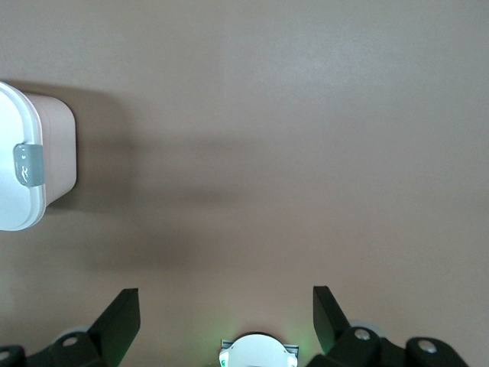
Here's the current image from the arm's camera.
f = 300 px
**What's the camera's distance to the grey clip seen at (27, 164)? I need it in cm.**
About 44 centimetres

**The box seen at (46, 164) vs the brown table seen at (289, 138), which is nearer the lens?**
The box

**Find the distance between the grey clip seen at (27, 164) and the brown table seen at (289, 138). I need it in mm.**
About 434 millimetres

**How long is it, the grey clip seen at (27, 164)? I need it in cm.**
About 6 centimetres

